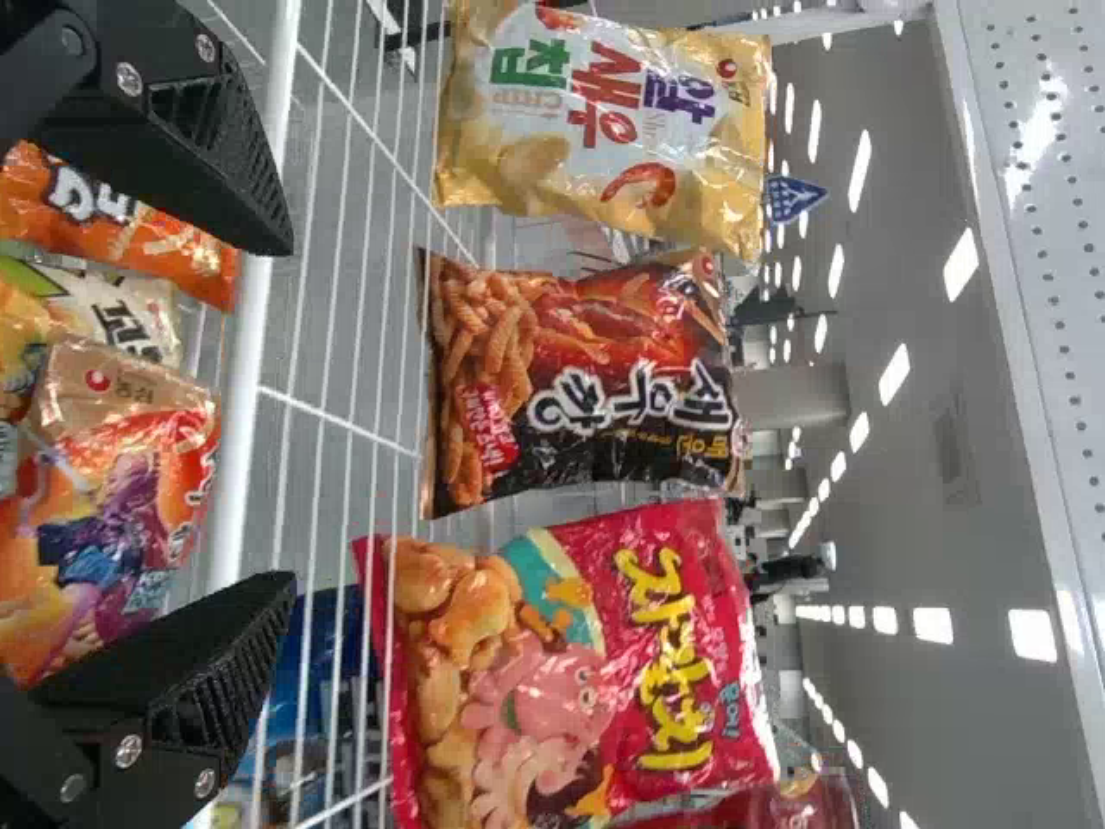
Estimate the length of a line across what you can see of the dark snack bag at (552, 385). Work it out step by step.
True size ≈ 18.4 cm
Edge pixels: (429, 386), (728, 384)
Size in the image = sqrt((728 - 429)^2 + (386 - 384)^2) = 299 px
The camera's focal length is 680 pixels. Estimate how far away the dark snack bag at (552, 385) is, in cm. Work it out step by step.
Depth = focal length * true size / size in the image = 680 * 18.4 / 299 = 41.8 cm
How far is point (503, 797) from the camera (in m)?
0.330
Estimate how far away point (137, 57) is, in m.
0.107
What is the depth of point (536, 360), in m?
0.395
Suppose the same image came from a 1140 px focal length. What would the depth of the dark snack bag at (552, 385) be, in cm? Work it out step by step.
Depth = focal length * true size / size in the image = 1140 * 18.4 / 299 = 70.2 cm
